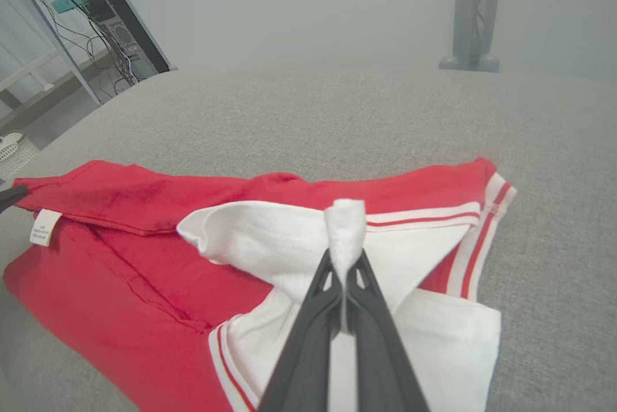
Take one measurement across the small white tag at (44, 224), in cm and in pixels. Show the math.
True size ≈ 3.1 cm
Edge pixels: (36, 244), (51, 210)
Apparent size = √((51 − 36)² + (244 − 210)²) = 37 px
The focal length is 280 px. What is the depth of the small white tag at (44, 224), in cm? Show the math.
Depth = focal length × true size ÷ apparent size = 280 × 3.1 ÷ 37 = 23.5 cm
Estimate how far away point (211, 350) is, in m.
0.15
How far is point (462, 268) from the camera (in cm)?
15.9
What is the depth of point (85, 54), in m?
1.27
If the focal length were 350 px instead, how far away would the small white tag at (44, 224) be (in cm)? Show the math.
Depth = focal length × true size ÷ apparent size = 350 × 3.1 ÷ 37 = 29.3 cm
